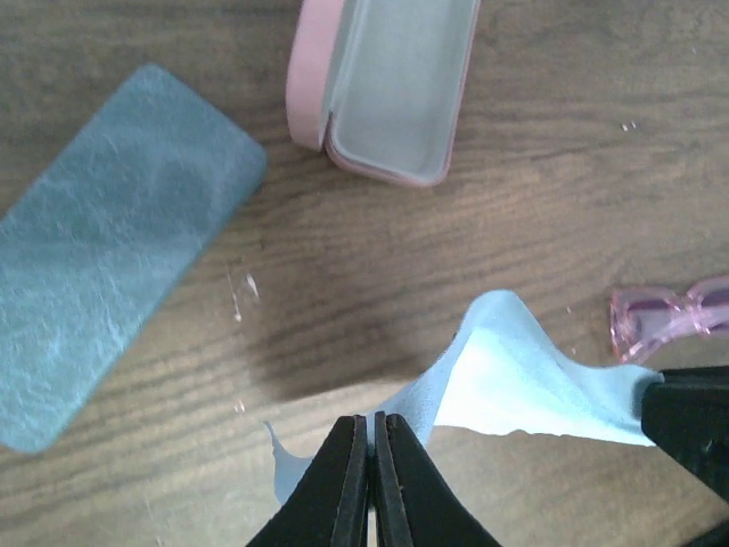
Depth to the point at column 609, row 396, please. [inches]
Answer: I'd estimate 4.7 in.
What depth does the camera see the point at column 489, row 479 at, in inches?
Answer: Somewhere near 11.0 in.
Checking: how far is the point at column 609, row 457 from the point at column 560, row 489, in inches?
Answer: Estimated: 1.8 in.
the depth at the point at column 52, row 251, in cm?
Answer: The depth is 17.6 cm.
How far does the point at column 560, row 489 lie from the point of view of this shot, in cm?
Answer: The point at column 560, row 489 sits about 29.6 cm away.
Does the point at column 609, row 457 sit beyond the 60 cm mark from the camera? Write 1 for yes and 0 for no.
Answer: 0
